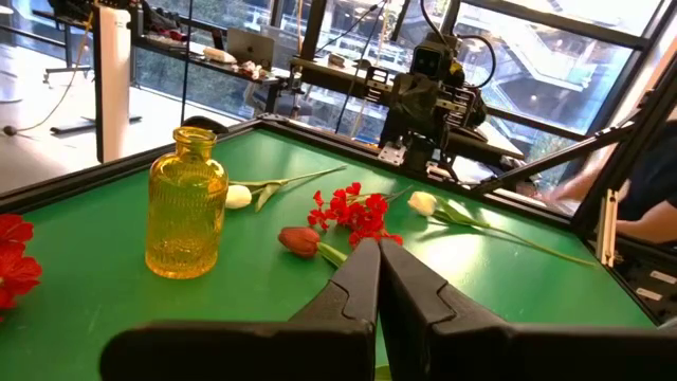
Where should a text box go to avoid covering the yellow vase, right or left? right
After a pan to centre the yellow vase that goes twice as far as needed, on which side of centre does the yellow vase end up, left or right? right
